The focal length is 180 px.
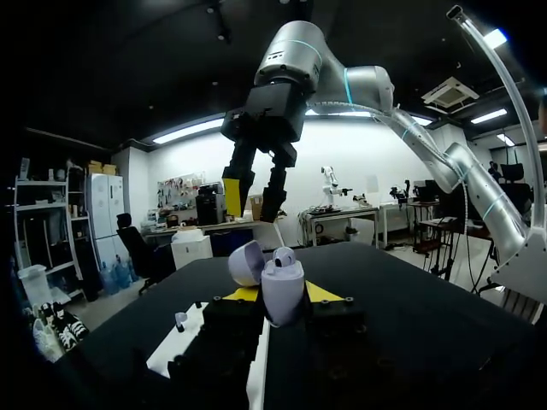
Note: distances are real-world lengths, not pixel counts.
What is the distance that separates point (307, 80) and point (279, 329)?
360 millimetres

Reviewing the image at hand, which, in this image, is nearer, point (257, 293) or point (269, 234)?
point (257, 293)

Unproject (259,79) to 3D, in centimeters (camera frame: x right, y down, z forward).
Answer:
(-3.9, -19.9, 20.8)

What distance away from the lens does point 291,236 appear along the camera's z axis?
10.294ft

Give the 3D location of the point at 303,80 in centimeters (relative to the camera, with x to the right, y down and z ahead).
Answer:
(2.4, -18.4, 19.6)

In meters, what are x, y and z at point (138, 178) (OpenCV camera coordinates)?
(-3.049, -0.753, 2.760)

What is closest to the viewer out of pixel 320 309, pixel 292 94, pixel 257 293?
pixel 320 309

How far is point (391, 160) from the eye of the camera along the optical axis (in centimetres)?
309.0

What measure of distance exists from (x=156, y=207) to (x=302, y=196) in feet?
9.851

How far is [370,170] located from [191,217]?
11.473 feet

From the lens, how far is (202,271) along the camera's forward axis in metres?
0.524

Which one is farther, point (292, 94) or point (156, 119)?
point (156, 119)

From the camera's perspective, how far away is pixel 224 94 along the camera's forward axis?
2.577 meters

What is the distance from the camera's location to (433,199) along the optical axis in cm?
218.6

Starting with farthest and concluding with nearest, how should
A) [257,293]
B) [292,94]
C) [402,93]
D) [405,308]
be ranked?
1. [402,93]
2. [405,308]
3. [292,94]
4. [257,293]

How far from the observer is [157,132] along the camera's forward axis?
2622 millimetres

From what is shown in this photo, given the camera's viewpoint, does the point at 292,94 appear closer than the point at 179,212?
Yes

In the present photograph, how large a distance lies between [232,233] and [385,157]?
10.454 feet

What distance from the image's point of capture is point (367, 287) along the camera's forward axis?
12.52 inches

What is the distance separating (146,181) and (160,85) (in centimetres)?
206.0

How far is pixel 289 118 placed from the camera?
191 millimetres

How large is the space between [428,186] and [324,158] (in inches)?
75.58

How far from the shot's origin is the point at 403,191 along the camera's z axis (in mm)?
2520
